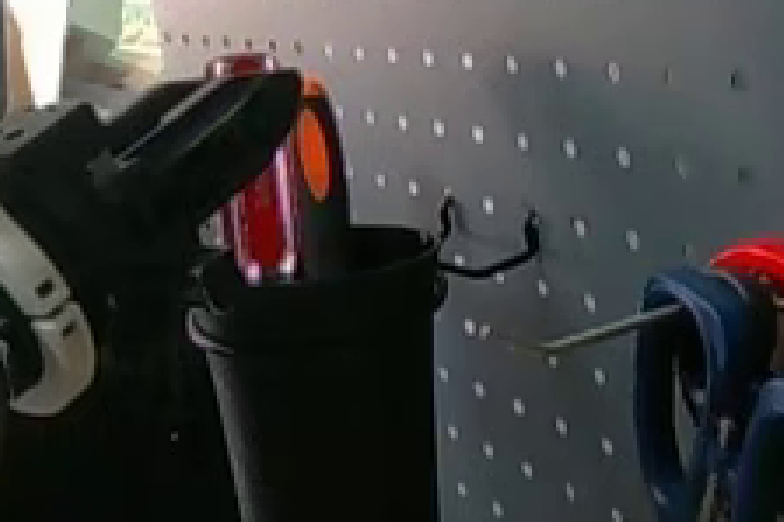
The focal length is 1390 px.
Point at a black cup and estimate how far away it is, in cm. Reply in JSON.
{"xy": [302, 460], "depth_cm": 40.7}
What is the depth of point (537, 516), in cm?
47.1
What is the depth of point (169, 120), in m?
0.37
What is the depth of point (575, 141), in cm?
39.2
